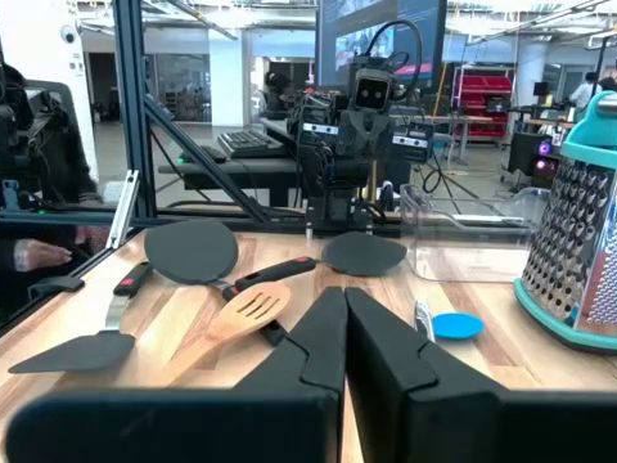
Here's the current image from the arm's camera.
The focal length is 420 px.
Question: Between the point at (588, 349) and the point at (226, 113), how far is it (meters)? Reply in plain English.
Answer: Somewhere around 4.79 m.

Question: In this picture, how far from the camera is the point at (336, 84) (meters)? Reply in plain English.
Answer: About 1.30 m.

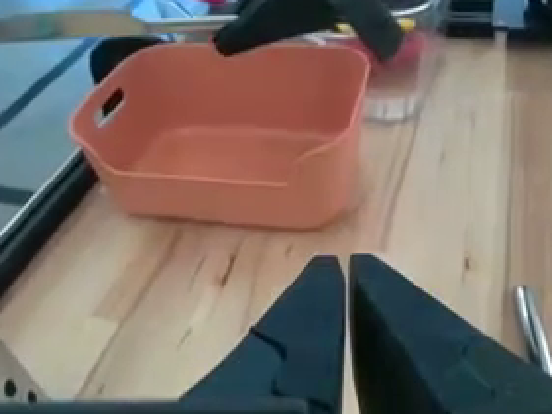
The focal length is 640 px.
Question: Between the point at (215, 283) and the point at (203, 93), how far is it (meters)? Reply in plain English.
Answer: Somewhere around 0.19 m.

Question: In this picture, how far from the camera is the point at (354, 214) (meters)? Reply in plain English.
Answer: About 0.46 m.

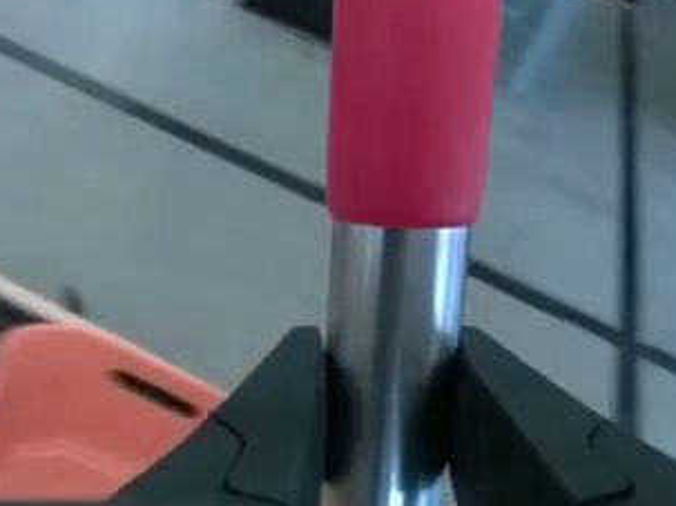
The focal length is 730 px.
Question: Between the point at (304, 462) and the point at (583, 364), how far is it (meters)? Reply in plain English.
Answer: Somewhere around 1.93 m.

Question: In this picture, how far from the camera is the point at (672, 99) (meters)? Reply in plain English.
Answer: About 3.43 m.

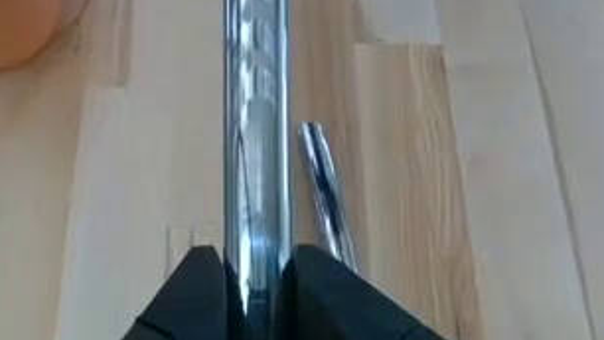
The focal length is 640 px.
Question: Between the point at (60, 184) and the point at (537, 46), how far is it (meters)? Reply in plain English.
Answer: Somewhere around 0.24 m.

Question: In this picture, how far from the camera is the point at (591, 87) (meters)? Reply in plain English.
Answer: About 0.33 m.

